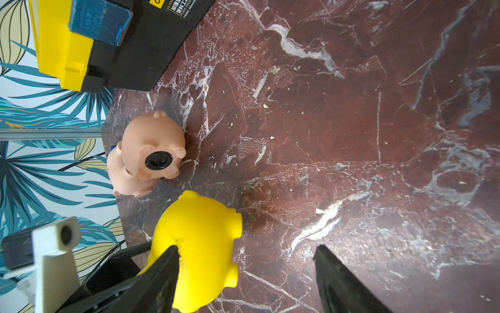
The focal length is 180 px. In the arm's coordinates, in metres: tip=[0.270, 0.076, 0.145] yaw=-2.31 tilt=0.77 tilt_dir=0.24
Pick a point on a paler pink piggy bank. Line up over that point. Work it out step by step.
Paler pink piggy bank: pixel (153, 141)
Spot straight below the gripper: (321, 195)
Error right in the picture ≈ -0.235 m
Error up in the picture ≈ 0.055 m
Picture right, in the arm's axes = (cos(yaw), sin(yaw)) = (cos(-2.31), sin(-2.31)) = (-0.674, -0.739)
Picture up, in the arm's axes = (-sin(yaw), cos(yaw)) = (0.739, -0.674)
Move = error right · picture right + error up · picture up = -0.235 · (-0.674, -0.739) + 0.055 · (0.739, -0.674) = (0.199, 0.137) m
Goal = tip + move = (0.270, 0.076) + (0.199, 0.137) = (0.469, 0.213) m
Distance to move = √(0.199² + 0.137²) = 0.242 m
Lined up before the move (within 0.02 m)? 0.242 ≥ 0.02, so no
